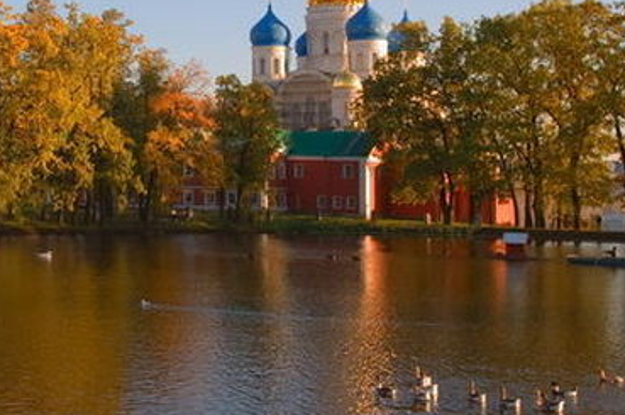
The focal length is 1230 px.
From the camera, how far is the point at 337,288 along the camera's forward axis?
185ft

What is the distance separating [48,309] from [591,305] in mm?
21709

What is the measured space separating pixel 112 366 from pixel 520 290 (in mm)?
28004

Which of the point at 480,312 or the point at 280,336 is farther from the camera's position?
the point at 480,312

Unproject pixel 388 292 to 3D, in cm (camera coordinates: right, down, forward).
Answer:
(336, 377, 5524)

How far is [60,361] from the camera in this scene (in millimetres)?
33733

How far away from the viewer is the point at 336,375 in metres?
33.2

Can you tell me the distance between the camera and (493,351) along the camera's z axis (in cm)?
3766

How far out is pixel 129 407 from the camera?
91.9ft

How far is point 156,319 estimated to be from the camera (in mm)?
43388

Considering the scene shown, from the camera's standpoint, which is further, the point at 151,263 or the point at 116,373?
the point at 151,263

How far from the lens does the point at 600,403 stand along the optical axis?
1176 inches

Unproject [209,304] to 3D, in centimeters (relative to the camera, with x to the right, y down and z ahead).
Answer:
(-411, 383, 4866)

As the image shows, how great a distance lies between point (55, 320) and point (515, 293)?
22265 millimetres

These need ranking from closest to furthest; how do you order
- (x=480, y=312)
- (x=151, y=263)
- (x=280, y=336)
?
(x=280, y=336) → (x=480, y=312) → (x=151, y=263)

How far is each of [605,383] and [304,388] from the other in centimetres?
772

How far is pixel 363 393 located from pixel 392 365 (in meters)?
4.53

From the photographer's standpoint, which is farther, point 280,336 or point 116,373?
point 280,336

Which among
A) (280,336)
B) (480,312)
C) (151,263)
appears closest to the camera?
(280,336)

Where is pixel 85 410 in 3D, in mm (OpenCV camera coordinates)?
(-5096, 4564, 27418)

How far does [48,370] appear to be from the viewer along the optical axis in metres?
32.4

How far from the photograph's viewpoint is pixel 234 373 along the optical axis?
108 feet

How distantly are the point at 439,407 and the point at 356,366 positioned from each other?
5796mm
